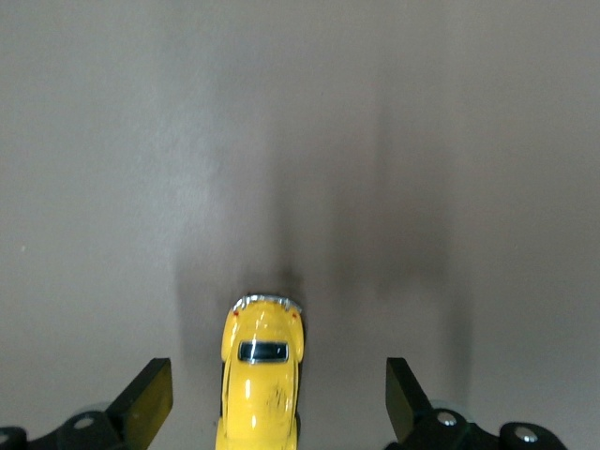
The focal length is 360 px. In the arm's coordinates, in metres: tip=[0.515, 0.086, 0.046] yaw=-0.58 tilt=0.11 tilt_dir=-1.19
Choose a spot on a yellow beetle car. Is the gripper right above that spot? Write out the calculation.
Yellow beetle car: at (262, 380)
Where the gripper would land: (278, 340)
Offset right in the picture ~ -0.008 m
Offset up in the picture ~ -0.017 m
Picture right, in the arm's axes = (cos(yaw), sin(yaw)) = (cos(-0.58), sin(-0.58)) = (0.836, -0.548)
Picture up, in the arm's axes = (-sin(yaw), cos(yaw)) = (0.548, 0.836)
Move = offset right * picture right + offset up * picture up = -0.008 * (0.836, -0.548) + (-0.017) * (0.548, 0.836) = (-0.016, -0.010) m
Target = tip + move = (0.515, 0.086) + (-0.016, -0.010) = (0.499, 0.076) m
Length of the move = sqrt((-0.016)**2 + (-0.010)**2) = 0.019 m
Lined up (within 0.02 m)? 0.019 < 0.02, so yes
